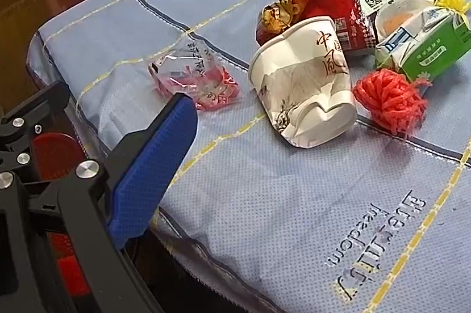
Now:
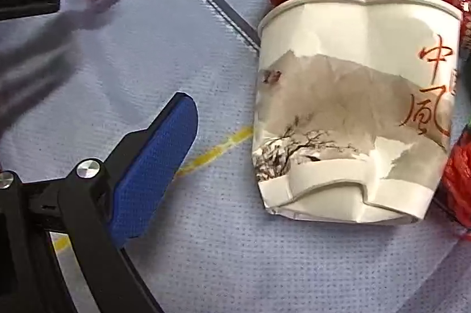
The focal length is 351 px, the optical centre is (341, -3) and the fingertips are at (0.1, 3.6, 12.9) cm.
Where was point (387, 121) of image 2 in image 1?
[319, 79]
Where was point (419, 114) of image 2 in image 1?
[329, 66]
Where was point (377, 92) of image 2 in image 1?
[309, 70]
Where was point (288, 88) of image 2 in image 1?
[272, 90]
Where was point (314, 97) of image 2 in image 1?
[285, 88]
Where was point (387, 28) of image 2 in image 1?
[297, 41]
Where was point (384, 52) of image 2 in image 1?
[302, 52]
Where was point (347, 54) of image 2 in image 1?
[288, 62]
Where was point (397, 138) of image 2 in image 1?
[327, 82]
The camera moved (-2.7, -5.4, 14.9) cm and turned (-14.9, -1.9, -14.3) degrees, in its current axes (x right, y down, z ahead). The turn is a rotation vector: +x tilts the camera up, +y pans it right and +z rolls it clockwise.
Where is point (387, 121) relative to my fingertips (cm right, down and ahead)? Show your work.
In image 1: (319, 79)
Lens distortion: small
Corrected for the turn = (319, 79) rotated by (14.9, 1.9, 14.3) degrees = (323, -19)
Parallax in y = -19 - 121 = -140 px
Pixels from centre = -19 - (-3) = -16 px
Depth = (focal length * move down - pixels from centre * move ahead) / parallax = (351 * (-5.4) - (-16) * 14.9) / (-140) = (-1895.4 - (-238.4)) / (-140) = -1657 / (-140) = 11.8 cm
Right of the camera: about 1.7 cm
Down from the camera: about 4.4 cm
Offset = (right, down, depth) - fingertips = (1.7, 4.4, 11.8) - (0.1, 3.6, 12.9) = (1.6, 0.8, -1.1) cm
Between the fingers? yes
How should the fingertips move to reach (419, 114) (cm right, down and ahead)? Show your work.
In image 1: (329, 66)
Lens distortion: small
Corrected for the turn = (329, 66) rotated by (14.9, 1.9, 14.3) degrees = (336, -29)
Parallax in y = -29 - 114 = -143 px
Pixels from centre = -29 - (-3) = -26 px
Depth = (focal length * move down - pixels from centre * move ahead) / parallax = (351 * (-5.4) - (-26) * 14.9) / (-143) = (-1895.4 - (-387.4)) / (-143) = -1508 / (-143) = 10.5 cm
Right of the camera: about 2.5 cm
Down from the camera: about 3.7 cm
Offset = (right, down, depth) - fingertips = (2.5, 3.7, 10.5) - (0.1, 3.6, 12.9) = (2.4, 0.1, -2.4) cm
Between the fingers? maybe
